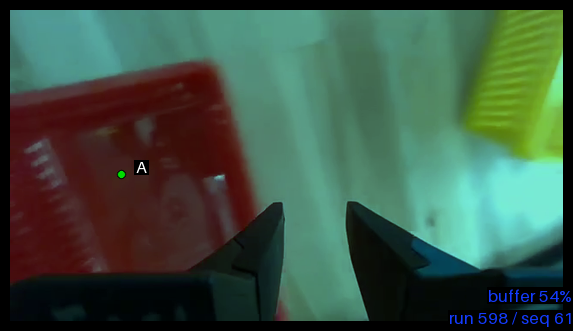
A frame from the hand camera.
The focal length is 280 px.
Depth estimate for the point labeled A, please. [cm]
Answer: approximately 17.8 centimeters
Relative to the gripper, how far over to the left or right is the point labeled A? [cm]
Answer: 11.8 centimeters to the left
